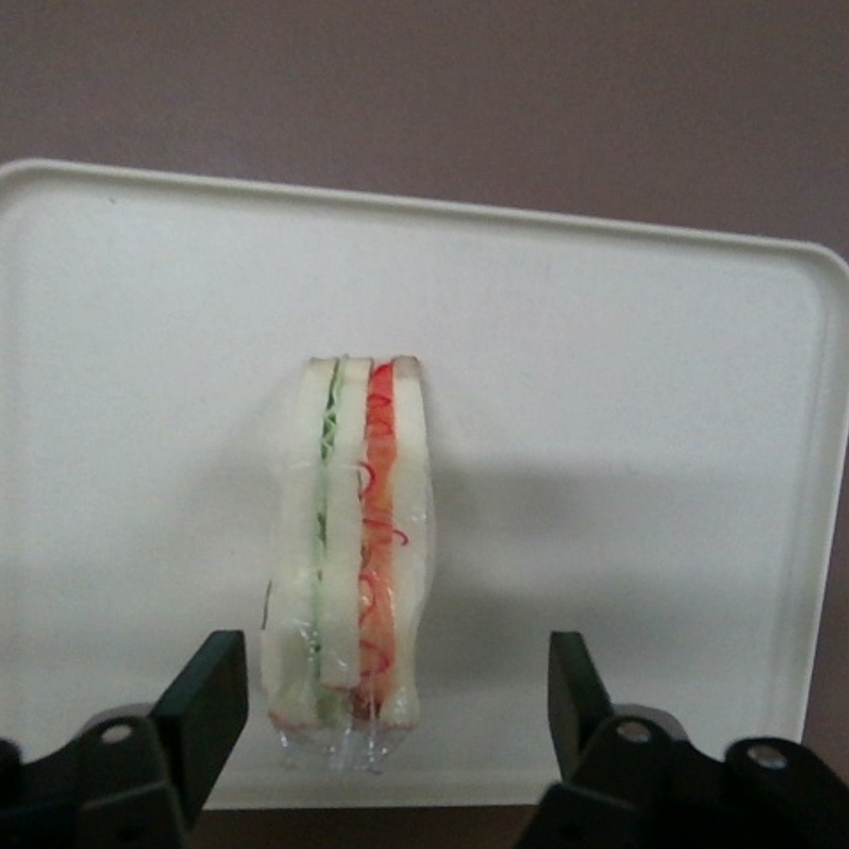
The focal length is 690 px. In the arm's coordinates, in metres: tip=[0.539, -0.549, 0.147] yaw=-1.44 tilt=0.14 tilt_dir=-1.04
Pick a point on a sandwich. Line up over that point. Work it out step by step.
Sandwich: at (352, 563)
Where the gripper would land: (391, 586)
Gap right in the picture ≈ -0.011 m
Gap up in the picture ≈ 0.007 m
Picture right, in the arm's axes = (cos(yaw), sin(yaw)) = (cos(-1.44), sin(-1.44)) = (0.130, -0.991)
Picture up, in the arm's axes = (-sin(yaw), cos(yaw)) = (0.991, 0.130)
Move = gap right × picture right + gap up × picture up = -0.011 × (0.130, -0.991) + 0.007 × (0.991, 0.130) = (0.006, 0.012) m
Target = tip + move = (0.539, -0.549) + (0.006, 0.012) = (0.545, -0.537) m
Distance to move = √(0.006² + 0.012²) = 0.013 m
Already lined up (within 0.02 m)? 0.013 < 0.02, so yes
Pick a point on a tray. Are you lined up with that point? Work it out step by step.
Tray: at (644, 478)
Where the gripper would land: (391, 586)
Gap right in the picture ≈ 0.121 m
Gap up in the picture ≈ 0.013 m
Picture right, in the arm's axes = (cos(yaw), sin(yaw)) = (cos(-1.44), sin(-1.44)) = (0.130, -0.991)
Picture up, in the arm's axes = (-sin(yaw), cos(yaw)) = (0.991, 0.130)
Move = gap right × picture right + gap up × picture up = 0.121 × (0.130, -0.991) + 0.013 × (0.991, 0.130) = (0.029, -0.118) m
Target = tip + move = (0.539, -0.549) + (0.029, -0.118) = (0.568, -0.667) m
Distance to move = √(0.029² + (-0.118)²) = 0.122 m
Lined up (within 0.02 m)? 0.122 ≥ 0.02, so no
